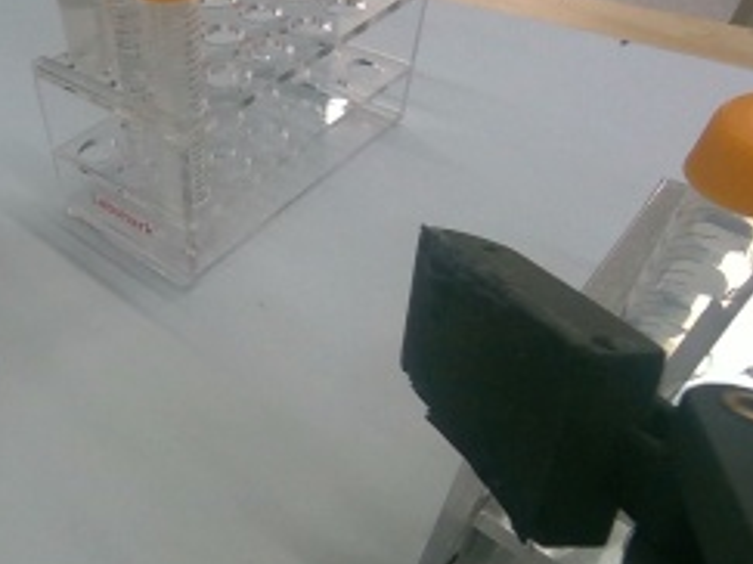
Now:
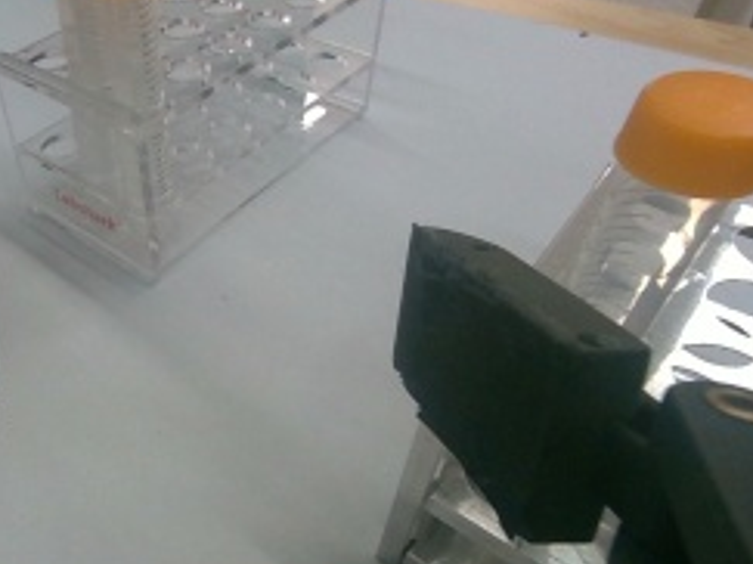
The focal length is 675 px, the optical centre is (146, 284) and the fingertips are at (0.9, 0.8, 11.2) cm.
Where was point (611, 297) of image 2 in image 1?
[666, 315]
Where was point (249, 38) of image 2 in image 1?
[290, 45]
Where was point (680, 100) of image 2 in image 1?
out of view
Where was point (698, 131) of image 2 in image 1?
out of view
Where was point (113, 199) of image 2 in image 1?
[150, 205]
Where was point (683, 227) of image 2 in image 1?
[748, 248]
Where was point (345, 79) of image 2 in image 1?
[383, 86]
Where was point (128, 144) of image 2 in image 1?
[169, 150]
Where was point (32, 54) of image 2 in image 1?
[72, 58]
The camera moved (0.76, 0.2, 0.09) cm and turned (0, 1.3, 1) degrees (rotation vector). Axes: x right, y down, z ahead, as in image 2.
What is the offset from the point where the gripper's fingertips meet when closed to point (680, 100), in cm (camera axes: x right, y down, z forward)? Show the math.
Same point in image 1: out of view, so can't triangulate
Depth by eye ≈ 10.4 cm
Right of the camera = (x - centre x) * depth / focal length = (680 - 146) * 10.4 / 675 = 8.2 cm
Down from the camera = (y - centre y) * depth / focal length = (100 - 284) * 10.4 / 675 = -2.8 cm
Offset = (right, down, depth) - fingertips = (8.2, -2.8, 10.4) - (0.9, 0.8, 11.2) = (7.3, -3.6, -0.8) cm
Between the fingers? no
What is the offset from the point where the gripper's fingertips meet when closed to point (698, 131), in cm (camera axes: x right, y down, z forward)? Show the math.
Same point in image 1: out of view, so can't triangulate
Depth by eye ≈ 9.9 cm
Right of the camera = (x - centre x) * depth / focal length = (698 - 146) * 9.9 / 675 = 8.1 cm
Down from the camera = (y - centre y) * depth / focal length = (131 - 284) * 9.9 / 675 = -2.2 cm
Offset = (right, down, depth) - fingertips = (8.1, -2.2, 9.9) - (0.9, 0.8, 11.2) = (7.2, -3.0, -1.3) cm
Between the fingers? no
